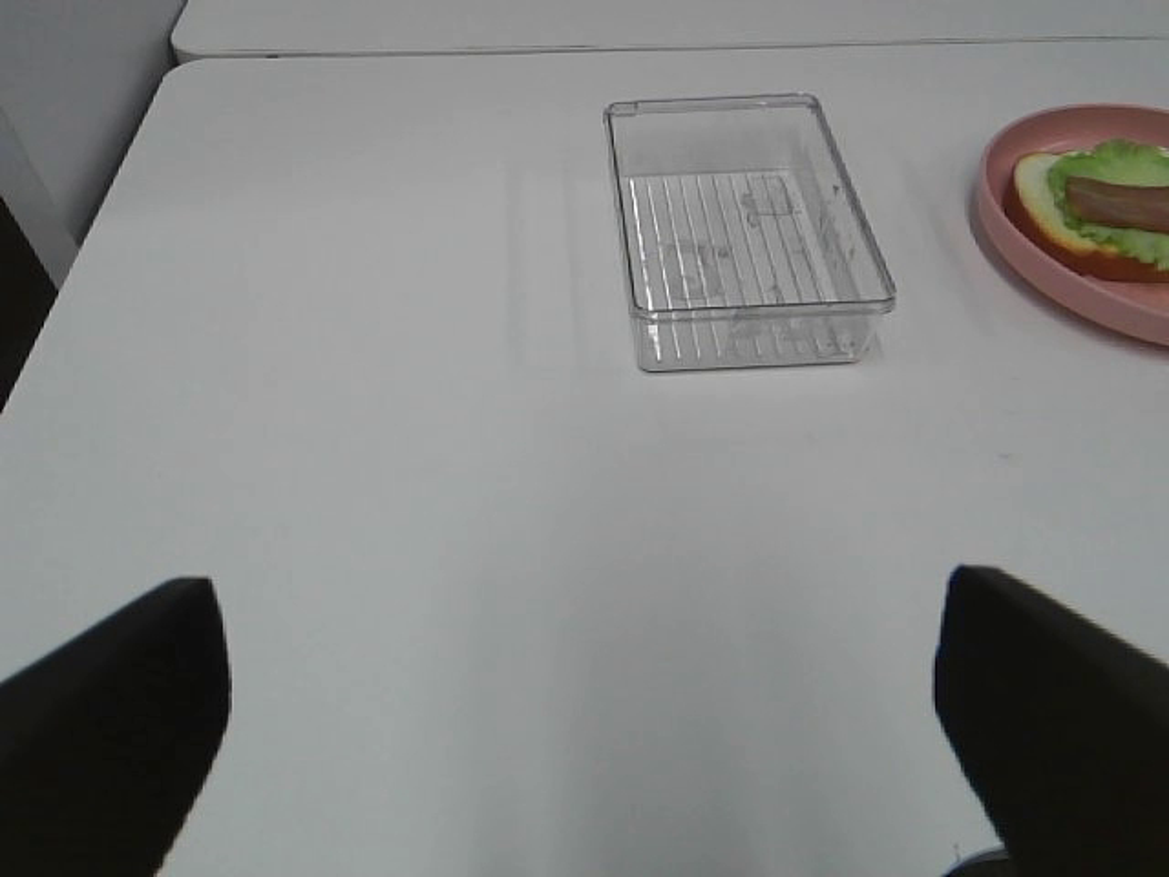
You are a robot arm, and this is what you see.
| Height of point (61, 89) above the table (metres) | 0.055 |
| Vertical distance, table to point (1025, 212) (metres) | 0.023 |
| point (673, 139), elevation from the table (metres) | 0.025 |
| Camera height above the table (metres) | 0.356 |
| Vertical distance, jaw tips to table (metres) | 0.244 |
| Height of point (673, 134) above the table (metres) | 0.028 |
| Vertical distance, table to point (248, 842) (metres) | 0.000 |
